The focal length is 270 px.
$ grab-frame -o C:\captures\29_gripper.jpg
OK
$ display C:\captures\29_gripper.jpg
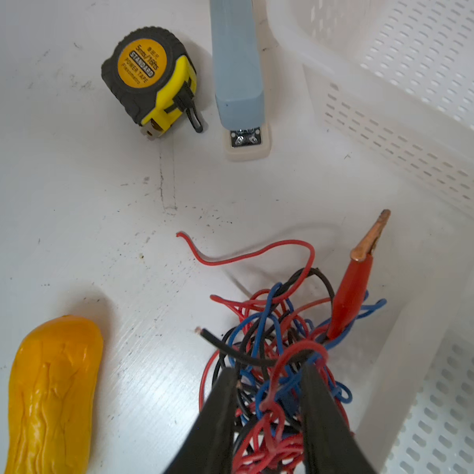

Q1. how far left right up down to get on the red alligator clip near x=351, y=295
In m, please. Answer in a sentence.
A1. The offset is 0.042 m to the right and 0.002 m up.

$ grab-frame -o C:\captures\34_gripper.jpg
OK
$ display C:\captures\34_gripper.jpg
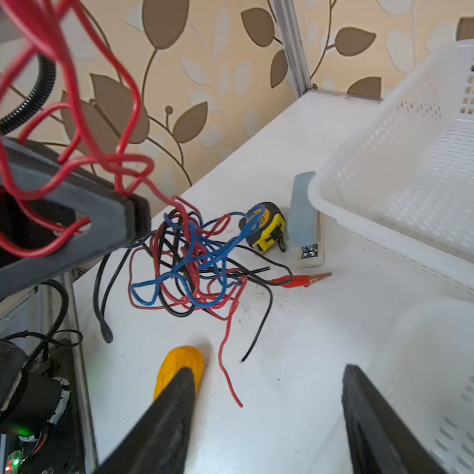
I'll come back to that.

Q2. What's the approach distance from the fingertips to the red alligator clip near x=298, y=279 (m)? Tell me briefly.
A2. The red alligator clip near x=298, y=279: 0.231 m.

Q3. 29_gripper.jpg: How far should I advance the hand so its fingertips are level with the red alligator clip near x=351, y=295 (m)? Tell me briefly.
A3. Looks like 0.041 m.

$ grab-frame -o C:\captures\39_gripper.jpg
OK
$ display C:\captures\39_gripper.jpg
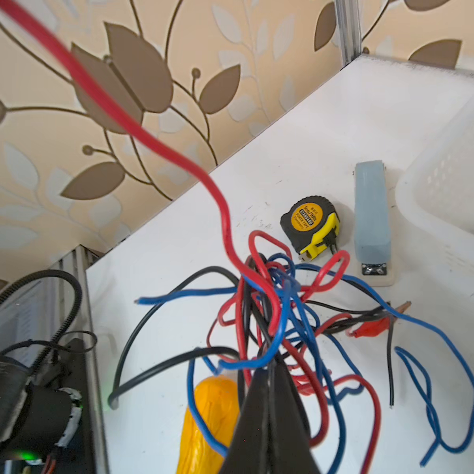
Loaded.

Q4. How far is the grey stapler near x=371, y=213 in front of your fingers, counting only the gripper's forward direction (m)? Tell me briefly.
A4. About 0.190 m.

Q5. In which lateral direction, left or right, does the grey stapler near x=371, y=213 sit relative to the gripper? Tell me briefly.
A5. Hmm, right.

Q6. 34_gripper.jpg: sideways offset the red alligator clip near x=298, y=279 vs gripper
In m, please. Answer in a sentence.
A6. It's 0.045 m to the right.

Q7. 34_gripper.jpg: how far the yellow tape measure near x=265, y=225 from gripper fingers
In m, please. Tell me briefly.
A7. Something like 0.312 m.

